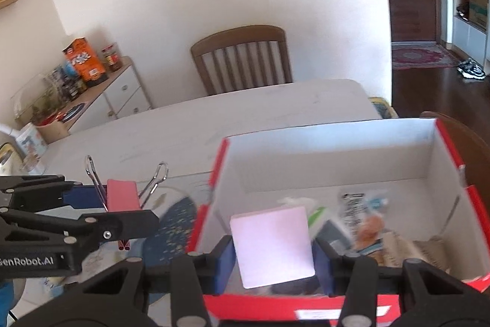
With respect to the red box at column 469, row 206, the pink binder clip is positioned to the left in the frame.
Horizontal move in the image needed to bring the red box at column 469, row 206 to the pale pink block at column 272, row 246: left.
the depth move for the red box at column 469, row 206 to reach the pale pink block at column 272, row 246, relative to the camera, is closer
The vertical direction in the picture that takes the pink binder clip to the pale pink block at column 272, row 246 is down.
